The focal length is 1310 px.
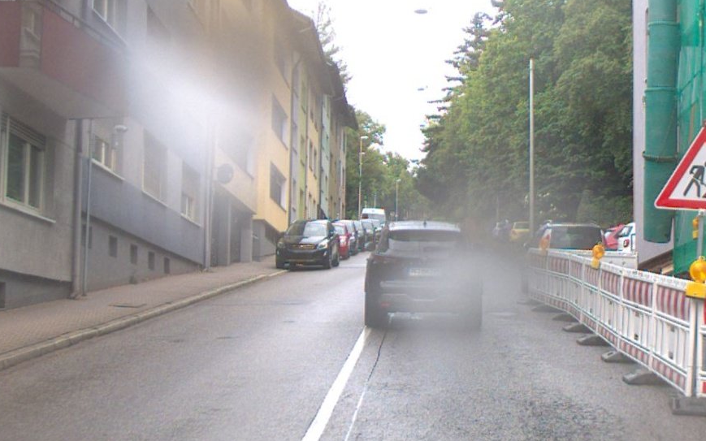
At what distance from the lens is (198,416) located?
11.1 meters

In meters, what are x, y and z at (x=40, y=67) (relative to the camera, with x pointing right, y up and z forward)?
(-4.64, 2.18, 19.86)

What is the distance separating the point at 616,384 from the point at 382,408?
298 cm

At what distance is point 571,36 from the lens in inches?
2906

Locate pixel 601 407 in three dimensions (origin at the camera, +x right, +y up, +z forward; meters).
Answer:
(2.26, -1.62, 11.78)

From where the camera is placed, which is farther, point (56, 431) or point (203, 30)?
point (203, 30)

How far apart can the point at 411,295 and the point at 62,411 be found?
8701 mm

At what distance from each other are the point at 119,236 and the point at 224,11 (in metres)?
15.3

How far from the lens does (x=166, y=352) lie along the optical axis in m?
16.5

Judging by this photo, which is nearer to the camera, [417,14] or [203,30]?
[203,30]

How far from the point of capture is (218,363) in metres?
15.1

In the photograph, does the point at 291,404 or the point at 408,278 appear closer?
the point at 291,404

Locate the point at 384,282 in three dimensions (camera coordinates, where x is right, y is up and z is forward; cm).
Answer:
(47, -86, 1926)

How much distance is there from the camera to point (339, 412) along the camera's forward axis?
11.2 meters

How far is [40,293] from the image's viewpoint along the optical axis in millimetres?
22433

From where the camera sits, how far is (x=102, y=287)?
27.0 metres

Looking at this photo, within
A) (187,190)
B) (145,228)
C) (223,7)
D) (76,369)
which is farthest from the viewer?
(223,7)

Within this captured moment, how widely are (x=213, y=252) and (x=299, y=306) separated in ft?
48.5

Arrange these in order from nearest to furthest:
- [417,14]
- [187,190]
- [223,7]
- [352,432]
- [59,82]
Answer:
[352,432] < [59,82] < [187,190] < [223,7] < [417,14]

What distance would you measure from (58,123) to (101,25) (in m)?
4.09

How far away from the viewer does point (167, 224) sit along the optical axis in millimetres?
33437

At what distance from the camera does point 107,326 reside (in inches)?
772

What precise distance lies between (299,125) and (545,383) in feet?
175
